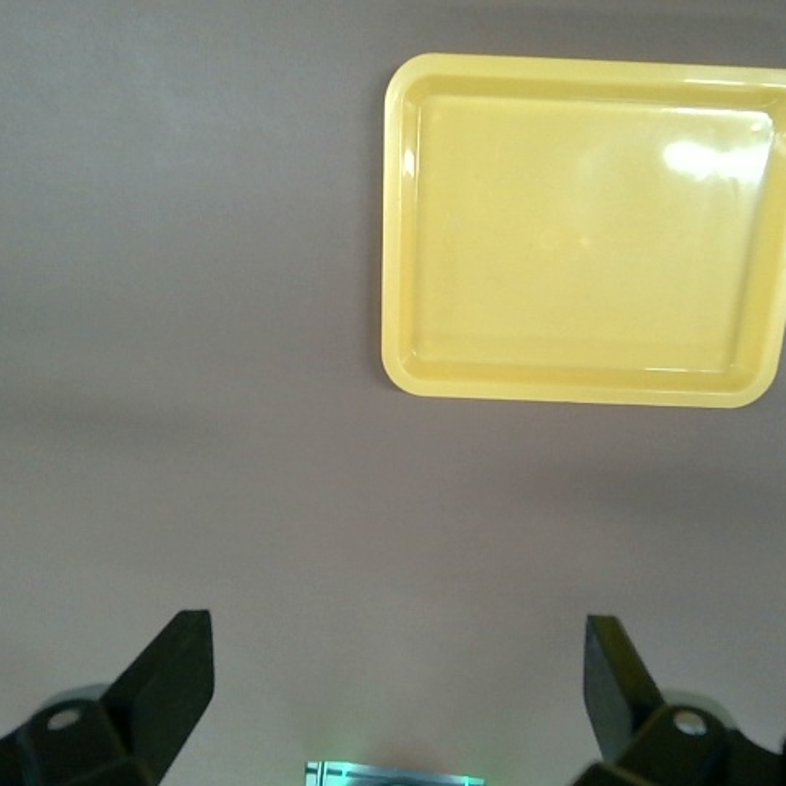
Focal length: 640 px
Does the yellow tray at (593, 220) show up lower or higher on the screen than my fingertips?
Higher.
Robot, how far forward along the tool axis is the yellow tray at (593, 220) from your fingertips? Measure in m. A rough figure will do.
0.38 meters.
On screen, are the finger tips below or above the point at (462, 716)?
Above.
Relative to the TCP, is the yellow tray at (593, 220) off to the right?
Yes.
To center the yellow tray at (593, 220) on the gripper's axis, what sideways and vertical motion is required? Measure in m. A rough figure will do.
0.14 meters to the right, then 0.16 meters up.
